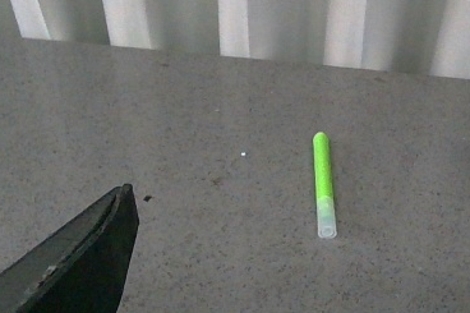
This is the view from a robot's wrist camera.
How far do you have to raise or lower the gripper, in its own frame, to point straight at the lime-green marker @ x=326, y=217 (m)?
The TCP, moving up or down in the gripper's frame to center on the lime-green marker @ x=326, y=217, needs to go 0.236 m down.

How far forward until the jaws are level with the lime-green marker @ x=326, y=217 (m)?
Measured along the approach axis, the fingertips are short of the lime-green marker @ x=326, y=217 by 0.251 m.

